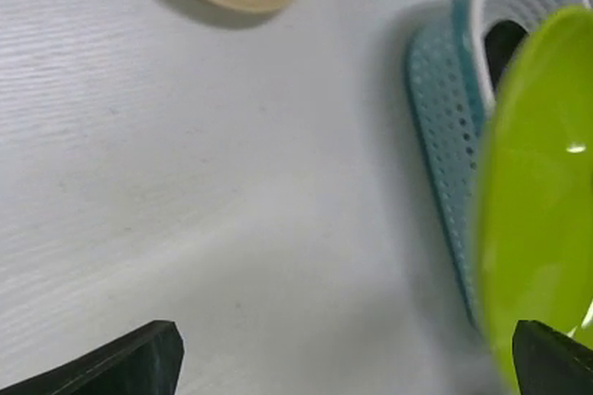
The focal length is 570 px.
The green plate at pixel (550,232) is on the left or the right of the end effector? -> Right.
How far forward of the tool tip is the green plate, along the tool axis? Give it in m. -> 0.084 metres.
